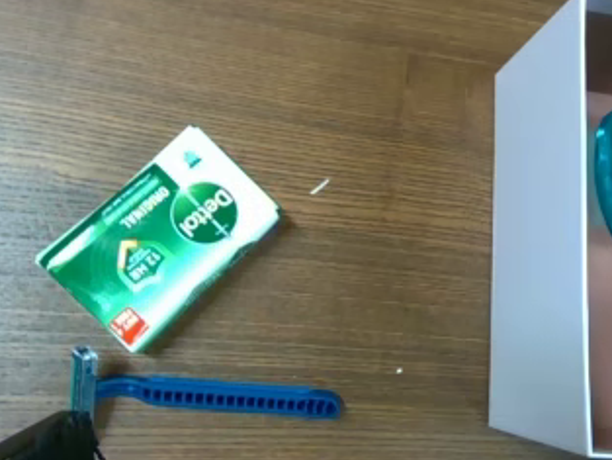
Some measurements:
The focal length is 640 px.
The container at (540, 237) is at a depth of 0.266 m.
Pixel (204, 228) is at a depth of 0.282 m.
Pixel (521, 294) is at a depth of 0.280 m.
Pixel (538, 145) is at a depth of 0.277 m.
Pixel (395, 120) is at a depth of 0.330 m.
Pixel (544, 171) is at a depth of 0.268 m.
